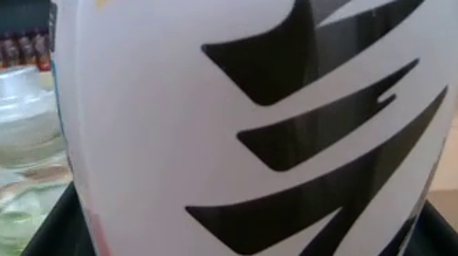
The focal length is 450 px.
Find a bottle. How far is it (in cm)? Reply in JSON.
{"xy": [251, 184], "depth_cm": 6.1}
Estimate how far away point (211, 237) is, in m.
0.065
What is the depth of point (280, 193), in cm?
6.2
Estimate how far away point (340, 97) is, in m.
0.057
